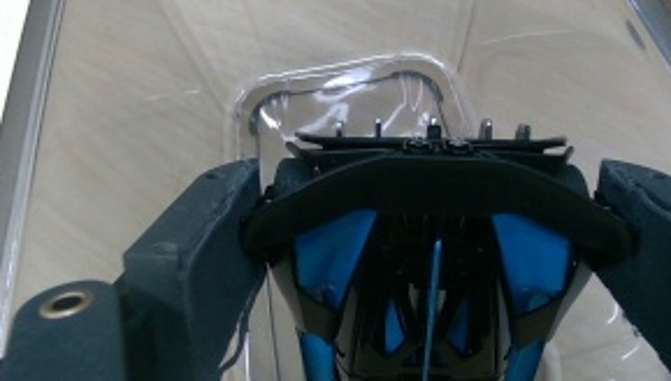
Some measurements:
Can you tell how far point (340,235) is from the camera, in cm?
8.6 centimeters

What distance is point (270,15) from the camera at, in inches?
11.7 inches

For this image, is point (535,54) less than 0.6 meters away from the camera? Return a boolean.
true

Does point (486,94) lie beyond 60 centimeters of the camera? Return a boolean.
false

